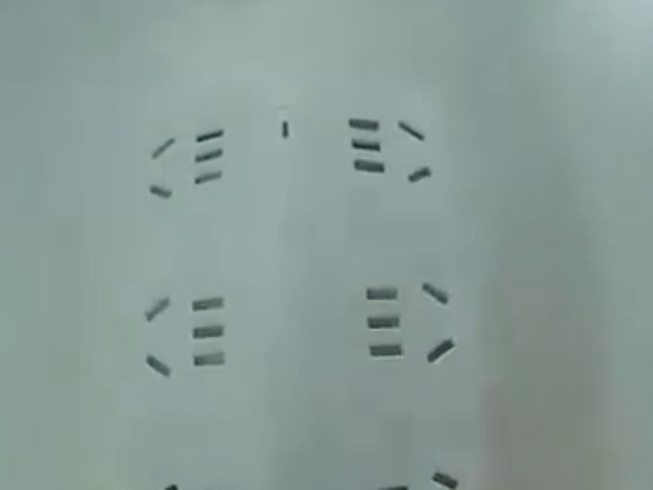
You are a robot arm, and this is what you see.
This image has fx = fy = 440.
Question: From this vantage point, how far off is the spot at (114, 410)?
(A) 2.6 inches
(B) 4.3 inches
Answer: (B)

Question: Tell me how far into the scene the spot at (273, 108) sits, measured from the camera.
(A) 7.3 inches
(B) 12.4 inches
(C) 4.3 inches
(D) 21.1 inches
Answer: (C)

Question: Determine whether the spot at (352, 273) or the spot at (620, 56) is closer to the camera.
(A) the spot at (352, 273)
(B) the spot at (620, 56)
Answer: (A)

